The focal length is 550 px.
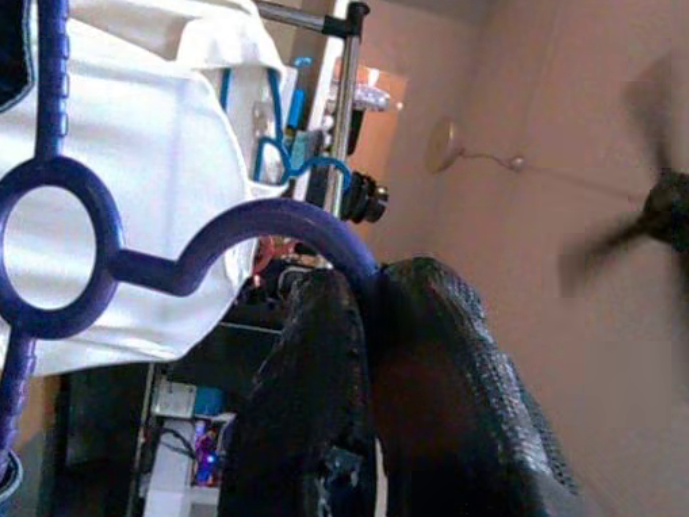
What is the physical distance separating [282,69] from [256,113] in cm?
5.6

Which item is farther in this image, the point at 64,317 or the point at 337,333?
the point at 64,317

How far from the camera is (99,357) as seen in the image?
0.60 m

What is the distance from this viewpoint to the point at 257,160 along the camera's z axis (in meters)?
0.61

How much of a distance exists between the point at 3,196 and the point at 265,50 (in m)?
0.46

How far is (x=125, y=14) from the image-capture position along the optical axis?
1.543 ft

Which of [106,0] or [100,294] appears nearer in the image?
[100,294]

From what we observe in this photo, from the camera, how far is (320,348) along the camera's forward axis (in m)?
0.07

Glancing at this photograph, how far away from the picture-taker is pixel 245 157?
23.80 inches

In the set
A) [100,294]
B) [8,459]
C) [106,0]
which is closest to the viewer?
[100,294]

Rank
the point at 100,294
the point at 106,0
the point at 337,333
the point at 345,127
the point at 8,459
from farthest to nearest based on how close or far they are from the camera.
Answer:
the point at 345,127
the point at 106,0
the point at 8,459
the point at 100,294
the point at 337,333

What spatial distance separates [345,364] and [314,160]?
1.858 feet

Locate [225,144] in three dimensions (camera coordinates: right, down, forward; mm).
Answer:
(-115, -110, 512)

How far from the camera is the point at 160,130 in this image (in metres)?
0.49

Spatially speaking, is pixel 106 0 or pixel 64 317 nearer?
pixel 64 317

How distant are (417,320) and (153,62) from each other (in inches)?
18.38

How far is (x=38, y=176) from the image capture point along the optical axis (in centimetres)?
10.9

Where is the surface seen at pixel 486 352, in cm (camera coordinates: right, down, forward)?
(1.8, 1.2, 6.9)

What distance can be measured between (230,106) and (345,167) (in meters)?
0.16

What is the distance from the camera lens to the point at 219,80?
54.5 cm

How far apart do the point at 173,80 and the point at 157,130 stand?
49 millimetres

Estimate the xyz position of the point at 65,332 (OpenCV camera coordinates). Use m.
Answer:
(-0.059, 0.015, 0.112)

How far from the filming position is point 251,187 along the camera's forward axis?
617 mm
